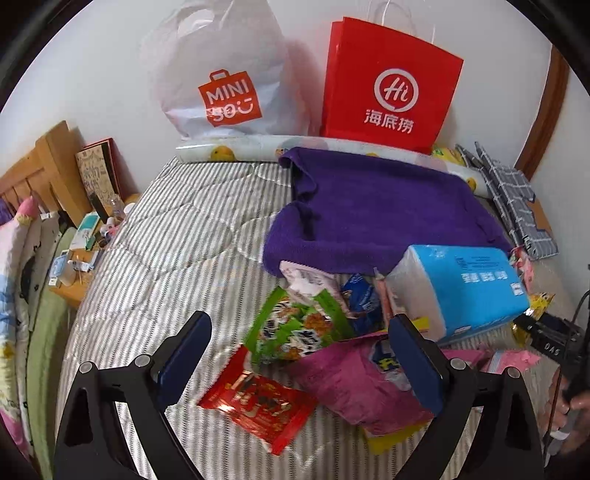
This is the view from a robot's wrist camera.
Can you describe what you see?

My two dark gripper jaws are over a striped bed holding colourful packets, a purple cloth and a blue and white pack, with a white bag and a red bag at the back.

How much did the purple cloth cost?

Can't tell from the photo

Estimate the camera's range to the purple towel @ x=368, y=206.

The purple towel @ x=368, y=206 is at a depth of 11.8 in.

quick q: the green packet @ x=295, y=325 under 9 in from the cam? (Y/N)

Y

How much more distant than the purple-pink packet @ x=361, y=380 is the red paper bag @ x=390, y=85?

The difference in camera distance, the red paper bag @ x=390, y=85 minus the purple-pink packet @ x=361, y=380, is 7.2 in.

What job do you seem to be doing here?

Probably picking up or sorting items on a bed

